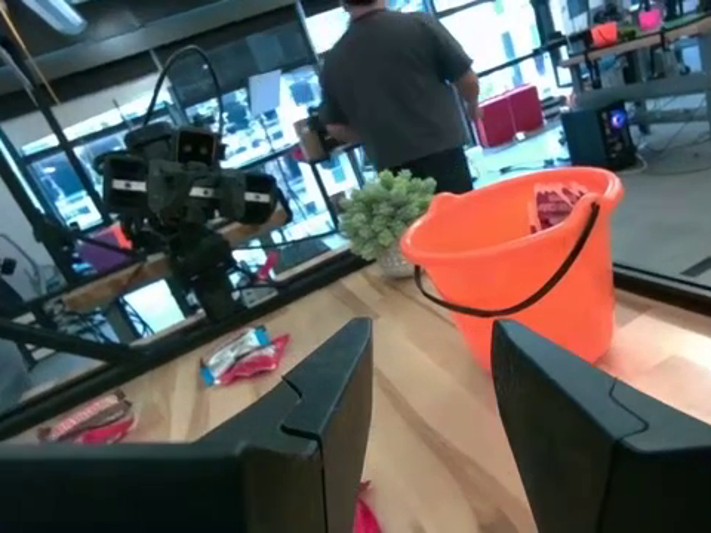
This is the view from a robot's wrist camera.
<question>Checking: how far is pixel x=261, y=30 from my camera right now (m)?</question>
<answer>4.04</answer>
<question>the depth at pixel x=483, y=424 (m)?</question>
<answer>0.34</answer>
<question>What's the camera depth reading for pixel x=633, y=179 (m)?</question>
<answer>2.99</answer>
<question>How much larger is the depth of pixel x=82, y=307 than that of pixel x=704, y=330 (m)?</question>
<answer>1.60</answer>
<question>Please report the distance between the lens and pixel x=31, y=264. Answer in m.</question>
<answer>2.24</answer>
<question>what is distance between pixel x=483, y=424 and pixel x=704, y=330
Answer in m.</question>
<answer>0.18</answer>
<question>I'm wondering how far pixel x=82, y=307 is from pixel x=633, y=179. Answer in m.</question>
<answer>3.13</answer>
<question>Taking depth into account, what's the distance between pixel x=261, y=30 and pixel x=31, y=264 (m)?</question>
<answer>2.73</answer>
